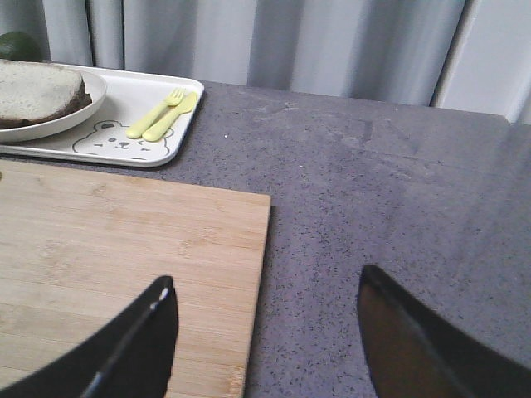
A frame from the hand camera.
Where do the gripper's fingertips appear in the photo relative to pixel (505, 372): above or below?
Above.
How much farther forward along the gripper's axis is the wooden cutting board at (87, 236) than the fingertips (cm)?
~22.5 centimeters.
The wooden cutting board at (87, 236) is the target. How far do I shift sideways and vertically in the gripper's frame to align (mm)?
Left 159 millimeters, down 95 millimeters.
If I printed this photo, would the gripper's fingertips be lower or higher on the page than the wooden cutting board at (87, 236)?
Lower.
